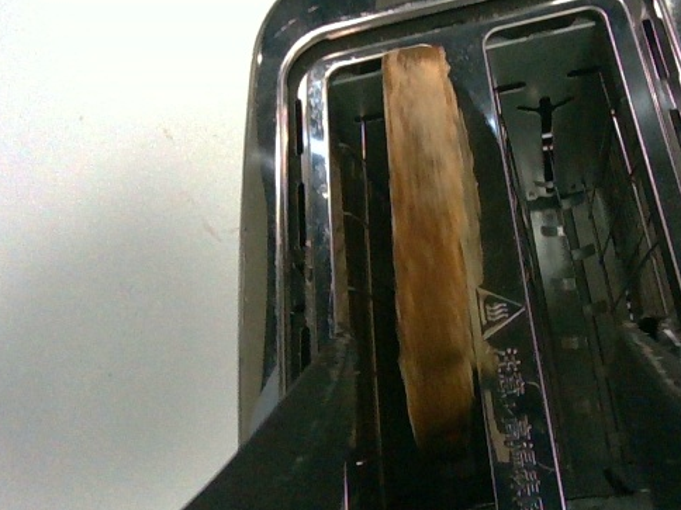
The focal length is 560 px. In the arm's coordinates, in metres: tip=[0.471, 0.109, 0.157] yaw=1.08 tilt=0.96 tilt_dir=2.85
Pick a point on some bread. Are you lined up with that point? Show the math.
Bread: pixel (431, 276)
Going straight down, the gripper lands at: (491, 372)
Error right in the image ≈ -0.009 m
Error up in the image ≈ 0.018 m
Image right, in the arm's axes = (cos(yaw), sin(yaw)) = (cos(1.08), sin(1.08)) = (0.471, 0.882)
Image up, in the arm's axes = (-sin(yaw), cos(yaw)) = (-0.882, 0.471)
Move = error right × image right + error up × image up = -0.009 × (0.471, 0.882) + 0.018 × (-0.882, 0.471) = (-0.020, 0.001) m
Goal = tip + move = (0.471, 0.109) + (-0.020, 0.001) = (0.451, 0.110) m
Distance to move = √((-0.020)² + 0.001²) = 0.02002 m
Lined up (within 0.02 m)? 0.02002 ≥ 0.02, so no
